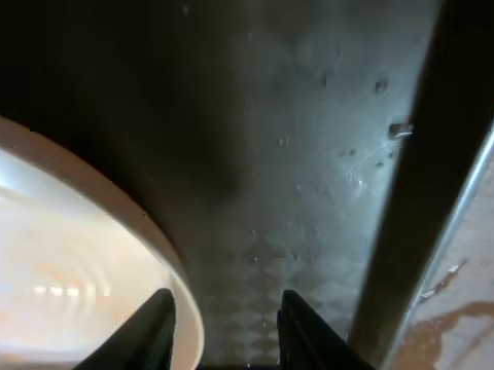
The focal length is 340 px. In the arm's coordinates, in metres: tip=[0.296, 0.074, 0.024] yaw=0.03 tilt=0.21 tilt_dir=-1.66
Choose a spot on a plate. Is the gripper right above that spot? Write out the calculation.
Plate: pixel (21, 256)
Where the gripper would land: (227, 225)
Error right in the image ≈ -0.076 m
Error up in the image ≈ -0.012 m
Image right, in the arm's axes = (cos(yaw), sin(yaw)) = (cos(0.03), sin(0.03)) = (1.000, 0.030)
Image up, in the arm's axes = (-sin(yaw), cos(yaw)) = (-0.030, 1.000)
Move = error right · image right + error up · image up = -0.076 · (1.000, 0.030) + (-0.012) · (-0.030, 1.000) = (-0.076, -0.014) m
New position = tip + move = (0.296, 0.074) + (-0.076, -0.014) = (0.220, 0.060) m
Length of the move = √((-0.076)² + (-0.014)²) = 0.077 m
Lined up (within 0.02 m)? 0.077 ≥ 0.02, so no
